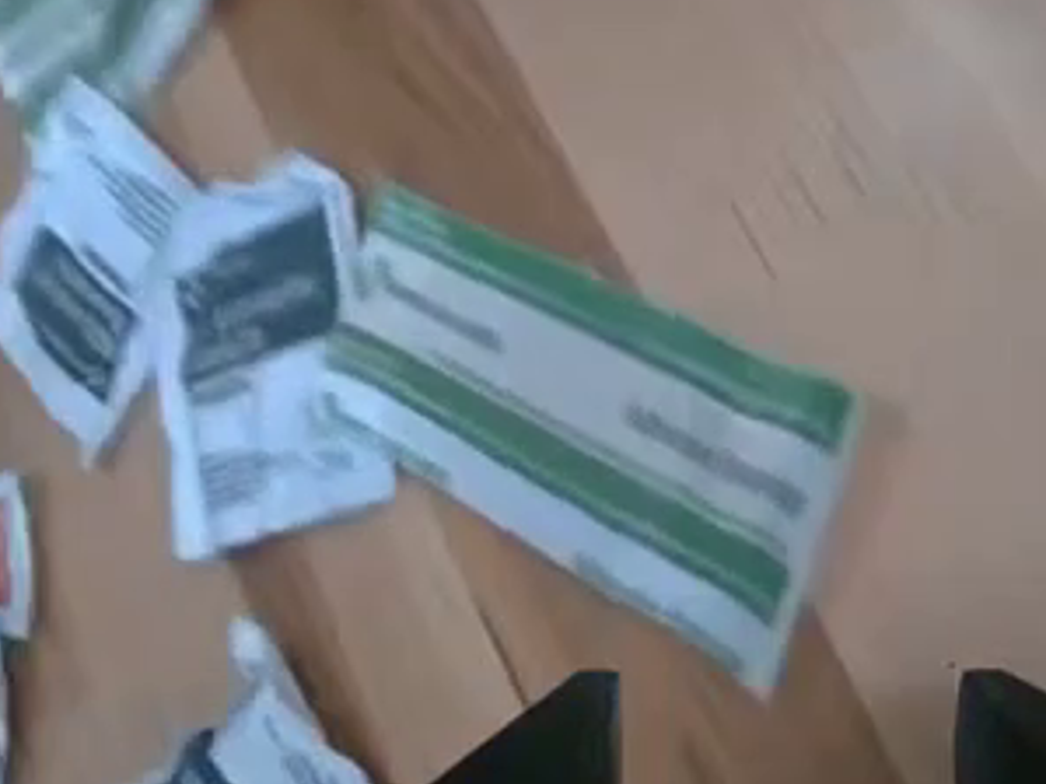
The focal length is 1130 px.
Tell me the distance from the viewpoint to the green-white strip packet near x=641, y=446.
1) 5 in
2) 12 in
1) 5 in
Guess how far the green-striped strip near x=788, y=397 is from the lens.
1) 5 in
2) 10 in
1) 5 in
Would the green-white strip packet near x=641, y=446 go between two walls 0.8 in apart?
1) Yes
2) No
2) No
